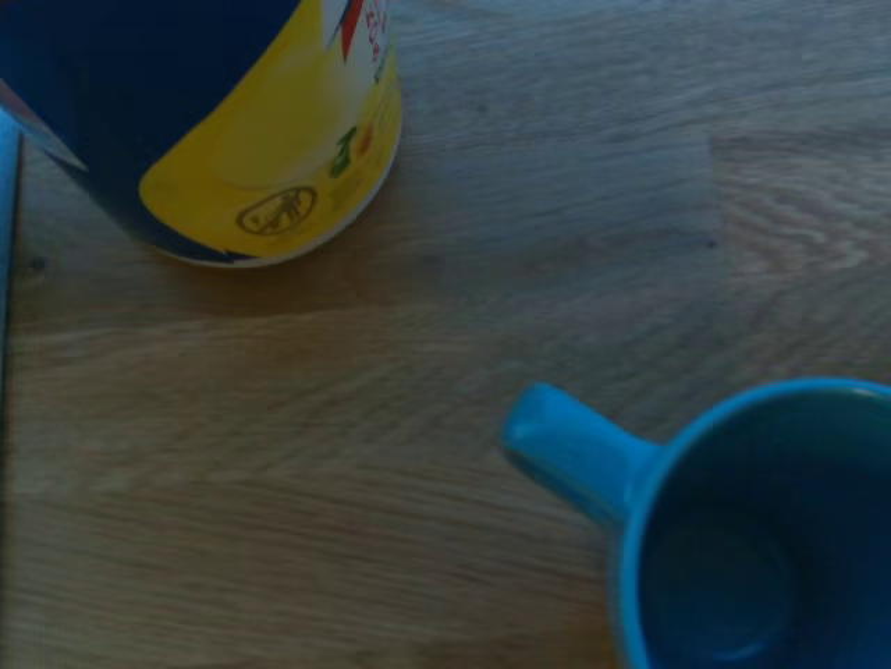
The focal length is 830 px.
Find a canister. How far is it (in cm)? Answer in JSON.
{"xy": [209, 127], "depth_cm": 19.0}
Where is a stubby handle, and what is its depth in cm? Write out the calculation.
Location: (572, 448)
Edge pixels: (509, 416), (631, 486)
Span in pixels = √((631 - 509)² + (486 - 416)²) = 141 px
Real span ≈ 2.9 cm
Distance from the camera = focal length · real span / span in pixels = 830 · 2.9 / 141 = 17.1 cm
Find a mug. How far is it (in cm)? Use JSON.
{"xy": [752, 530], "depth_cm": 23.9}
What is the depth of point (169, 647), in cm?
24.5
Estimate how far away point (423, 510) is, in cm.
25.5
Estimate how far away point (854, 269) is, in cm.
27.5
